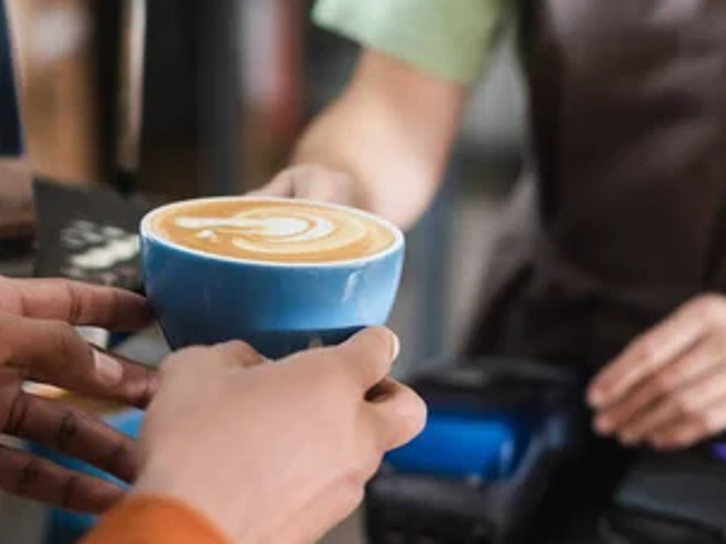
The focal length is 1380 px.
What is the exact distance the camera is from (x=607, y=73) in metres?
0.96

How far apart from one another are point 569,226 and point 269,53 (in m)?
1.04

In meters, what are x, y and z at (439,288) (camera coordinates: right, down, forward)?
(0.10, 0.02, 1.90)

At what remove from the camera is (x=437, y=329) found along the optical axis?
6.05 feet

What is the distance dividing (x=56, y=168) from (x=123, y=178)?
2.07ft

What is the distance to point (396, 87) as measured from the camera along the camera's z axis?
99 centimetres

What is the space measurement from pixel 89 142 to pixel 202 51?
377mm

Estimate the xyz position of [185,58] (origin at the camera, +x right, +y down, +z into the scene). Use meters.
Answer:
(-0.27, -0.32, 2.07)

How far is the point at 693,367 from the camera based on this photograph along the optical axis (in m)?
0.85

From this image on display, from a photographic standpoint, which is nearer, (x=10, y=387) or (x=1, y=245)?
(x=10, y=387)

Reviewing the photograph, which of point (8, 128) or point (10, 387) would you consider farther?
point (8, 128)

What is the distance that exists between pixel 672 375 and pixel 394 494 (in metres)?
0.19

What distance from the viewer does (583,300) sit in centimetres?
103

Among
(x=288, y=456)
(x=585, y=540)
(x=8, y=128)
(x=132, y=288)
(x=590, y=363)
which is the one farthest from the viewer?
(x=590, y=363)

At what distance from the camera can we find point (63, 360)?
52 cm

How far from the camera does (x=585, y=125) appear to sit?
98cm

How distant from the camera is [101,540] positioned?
1.36ft

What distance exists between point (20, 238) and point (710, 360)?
16.9 inches

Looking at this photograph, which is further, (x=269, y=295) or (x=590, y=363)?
(x=590, y=363)

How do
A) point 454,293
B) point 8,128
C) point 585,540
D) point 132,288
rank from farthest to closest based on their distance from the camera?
point 454,293 > point 585,540 > point 8,128 > point 132,288

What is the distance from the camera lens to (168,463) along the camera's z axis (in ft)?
1.43

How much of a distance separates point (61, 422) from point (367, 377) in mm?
128

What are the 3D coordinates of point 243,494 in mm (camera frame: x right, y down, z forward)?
(-38, 71, 440)
